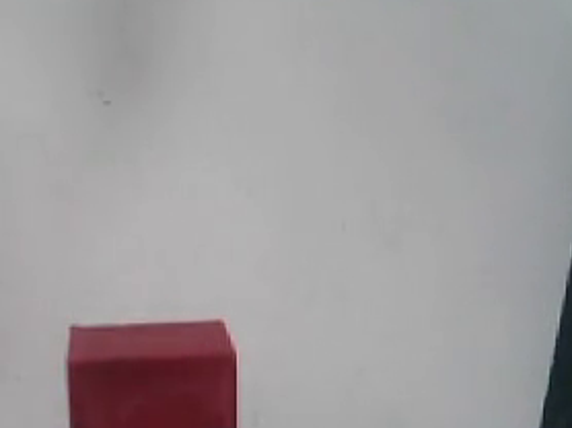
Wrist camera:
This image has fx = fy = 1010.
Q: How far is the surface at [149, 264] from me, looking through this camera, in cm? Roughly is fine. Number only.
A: 19
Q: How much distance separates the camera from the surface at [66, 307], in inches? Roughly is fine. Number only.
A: 7
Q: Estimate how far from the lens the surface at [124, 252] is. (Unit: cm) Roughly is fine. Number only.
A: 18
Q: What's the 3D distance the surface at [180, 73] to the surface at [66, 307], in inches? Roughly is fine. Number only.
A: 2
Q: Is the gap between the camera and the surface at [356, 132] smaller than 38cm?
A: Yes
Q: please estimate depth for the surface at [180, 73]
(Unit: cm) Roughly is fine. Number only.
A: 19
